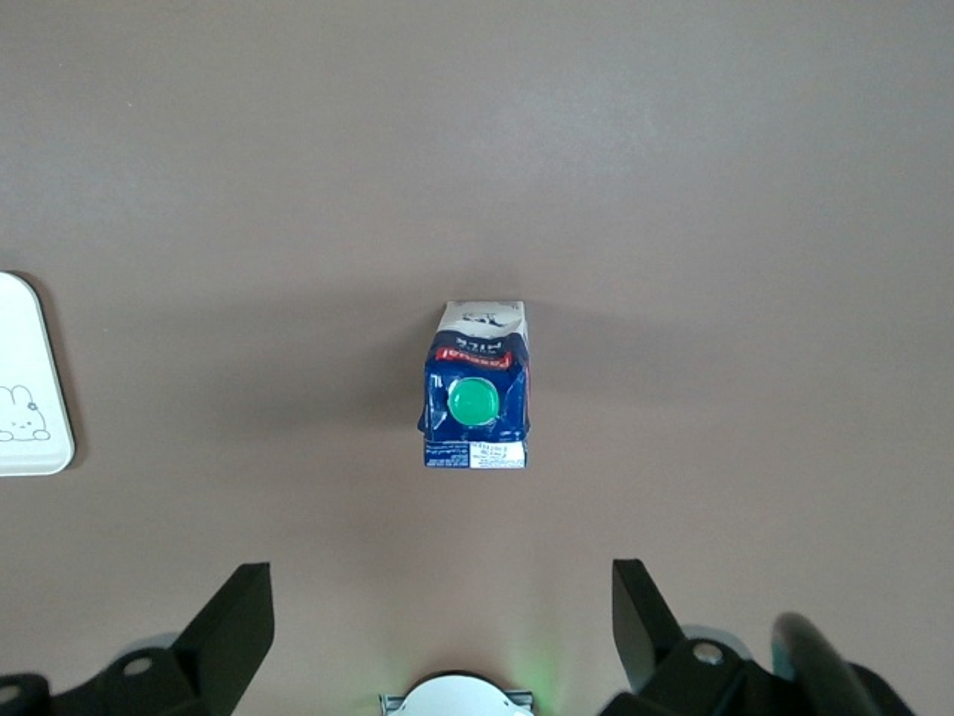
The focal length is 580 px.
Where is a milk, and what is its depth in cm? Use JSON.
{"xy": [474, 388], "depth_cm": 38.5}
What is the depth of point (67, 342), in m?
0.594
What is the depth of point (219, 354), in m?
0.593
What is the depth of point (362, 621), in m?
0.679
